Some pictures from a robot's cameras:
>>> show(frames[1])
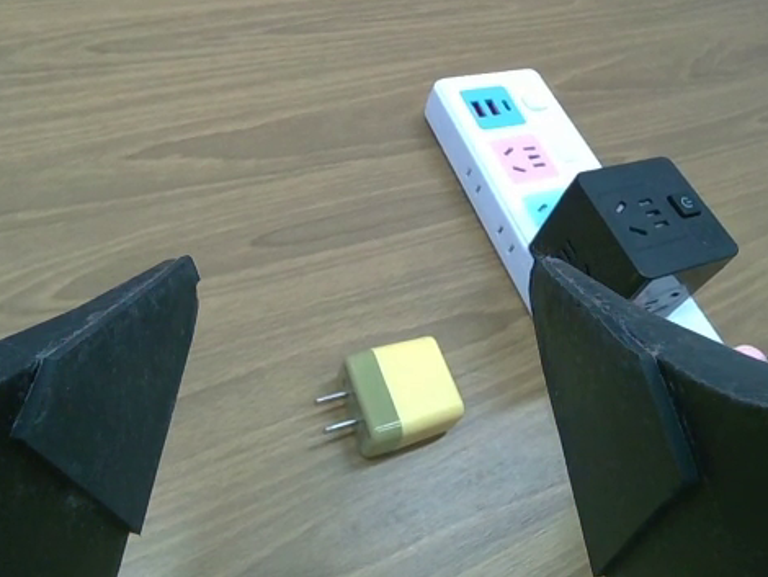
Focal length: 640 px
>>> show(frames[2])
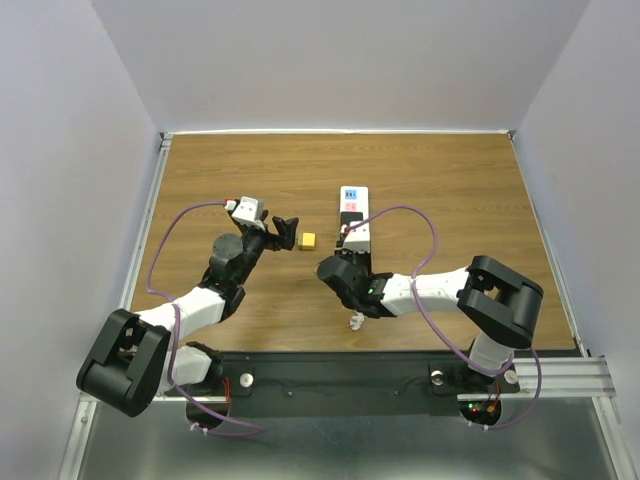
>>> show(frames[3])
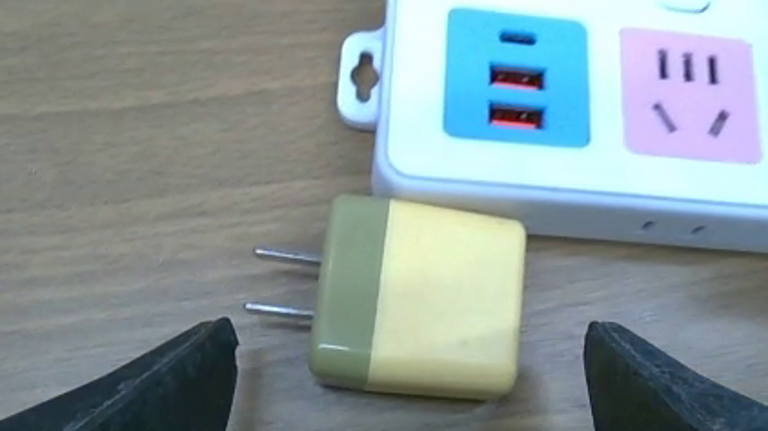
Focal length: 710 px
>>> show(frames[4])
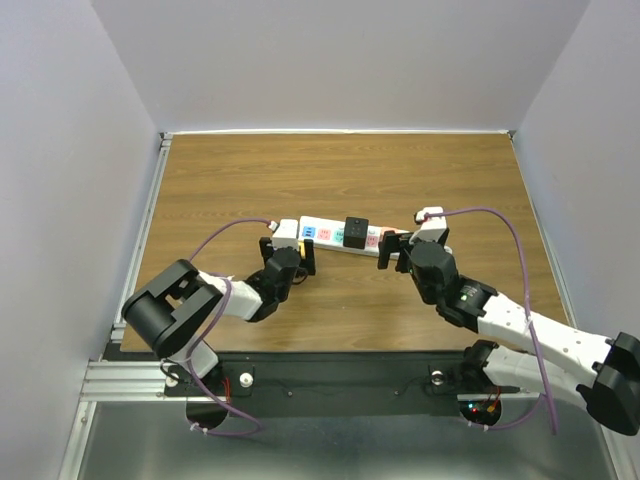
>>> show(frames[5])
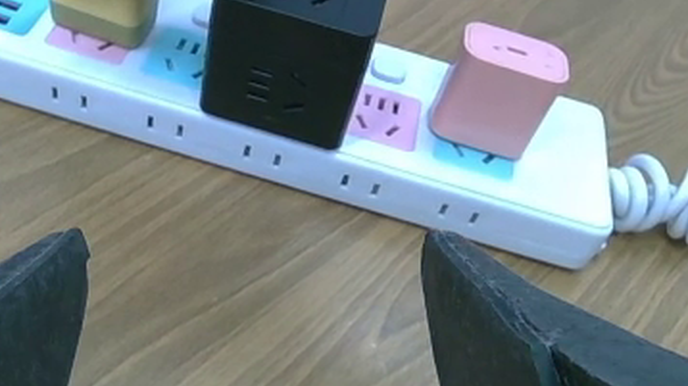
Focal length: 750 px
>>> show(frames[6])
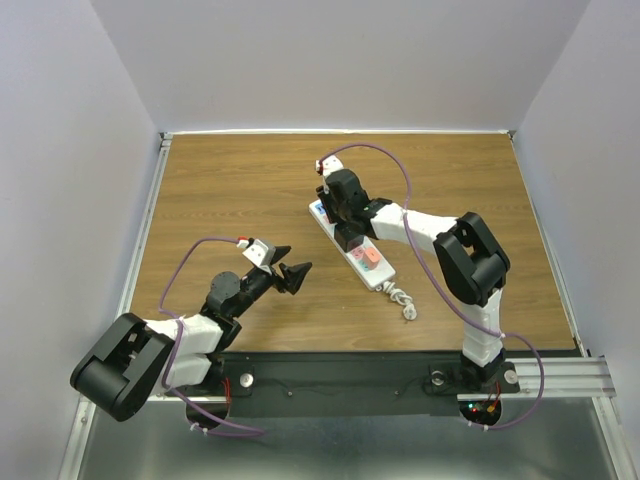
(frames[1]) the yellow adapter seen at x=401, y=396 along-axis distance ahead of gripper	25 mm
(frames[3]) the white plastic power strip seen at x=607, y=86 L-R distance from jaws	46 mm to the right
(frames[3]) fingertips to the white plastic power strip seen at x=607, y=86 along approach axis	55 mm
